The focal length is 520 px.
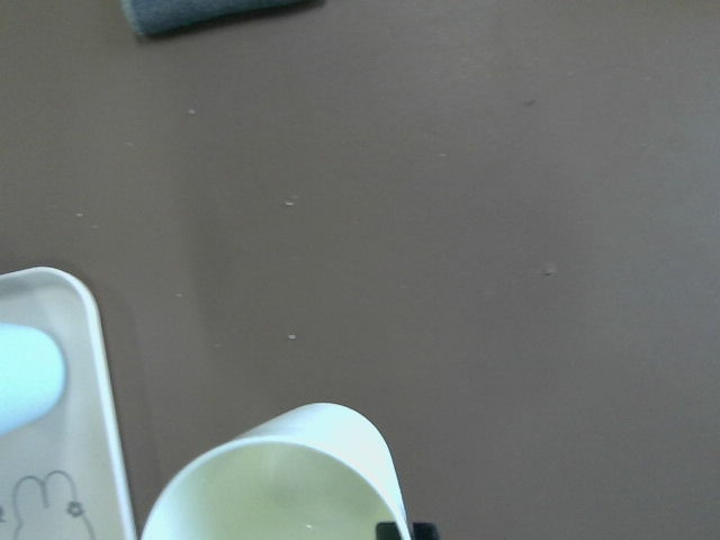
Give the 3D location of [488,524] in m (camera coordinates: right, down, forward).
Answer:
(0.068, 0.136, 0.276)

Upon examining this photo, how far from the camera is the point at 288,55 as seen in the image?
310mm

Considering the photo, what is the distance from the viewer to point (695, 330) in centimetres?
26.7

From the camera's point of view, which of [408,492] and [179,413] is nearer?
[408,492]

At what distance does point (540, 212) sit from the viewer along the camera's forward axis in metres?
0.283

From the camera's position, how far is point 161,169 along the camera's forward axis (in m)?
0.317

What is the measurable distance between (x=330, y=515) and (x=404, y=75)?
234 mm

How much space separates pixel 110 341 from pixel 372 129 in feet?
0.661

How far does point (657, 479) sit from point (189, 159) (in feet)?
1.027

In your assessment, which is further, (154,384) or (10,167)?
(10,167)

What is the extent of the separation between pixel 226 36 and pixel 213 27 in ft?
0.036

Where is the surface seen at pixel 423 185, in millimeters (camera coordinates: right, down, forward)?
(35, -47, 293)

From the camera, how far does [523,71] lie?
289 mm

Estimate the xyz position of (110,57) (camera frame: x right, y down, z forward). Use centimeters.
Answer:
(-15.8, -13.3, 32.7)

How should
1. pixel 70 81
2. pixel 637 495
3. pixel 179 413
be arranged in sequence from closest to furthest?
1. pixel 637 495
2. pixel 179 413
3. pixel 70 81

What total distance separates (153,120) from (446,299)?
0.208 meters

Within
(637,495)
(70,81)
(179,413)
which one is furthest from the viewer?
(70,81)

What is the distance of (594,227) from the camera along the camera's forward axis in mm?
278

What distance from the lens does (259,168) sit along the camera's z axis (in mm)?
308

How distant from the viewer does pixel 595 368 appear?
0.273 metres

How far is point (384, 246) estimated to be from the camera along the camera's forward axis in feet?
0.965

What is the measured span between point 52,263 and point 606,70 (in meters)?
0.345

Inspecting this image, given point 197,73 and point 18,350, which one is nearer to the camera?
point 18,350
